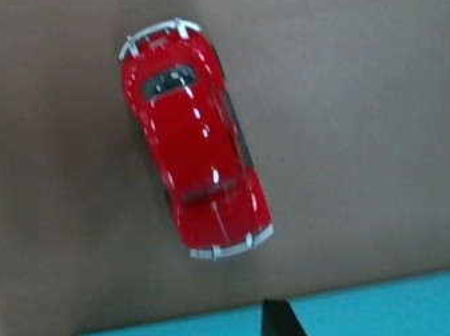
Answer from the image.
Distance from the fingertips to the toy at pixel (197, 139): 8.4 cm.
